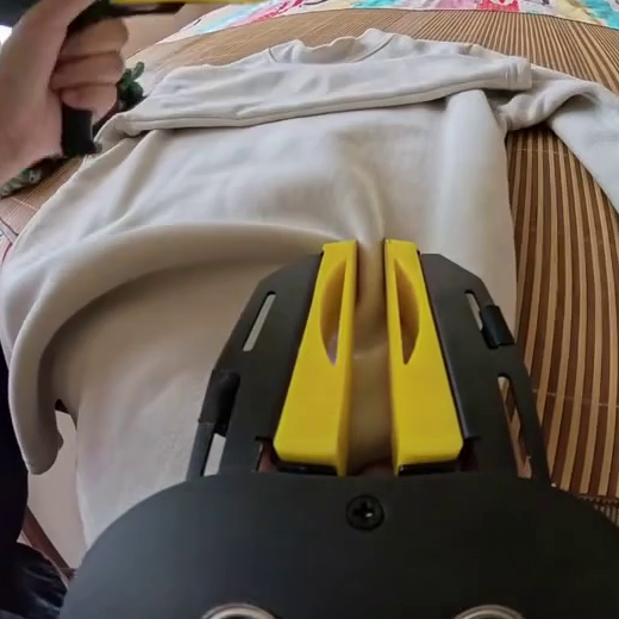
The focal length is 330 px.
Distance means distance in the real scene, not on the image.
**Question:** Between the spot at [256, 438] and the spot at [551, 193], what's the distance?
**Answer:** 23.4cm

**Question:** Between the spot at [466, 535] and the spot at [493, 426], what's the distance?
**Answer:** 2.6cm

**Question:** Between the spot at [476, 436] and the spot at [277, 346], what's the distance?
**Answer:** 5.1cm

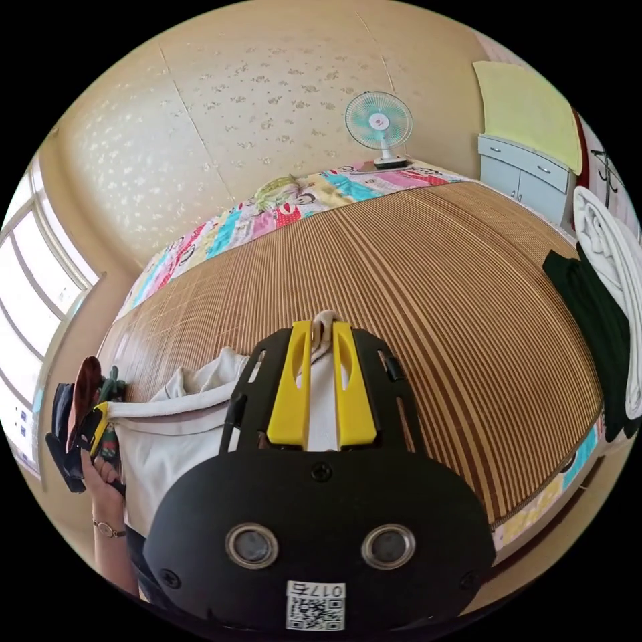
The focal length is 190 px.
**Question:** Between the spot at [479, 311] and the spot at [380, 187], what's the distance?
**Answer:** 72.0cm

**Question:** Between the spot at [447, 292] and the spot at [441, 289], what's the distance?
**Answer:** 1.2cm

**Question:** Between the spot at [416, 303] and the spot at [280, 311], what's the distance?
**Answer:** 25.5cm

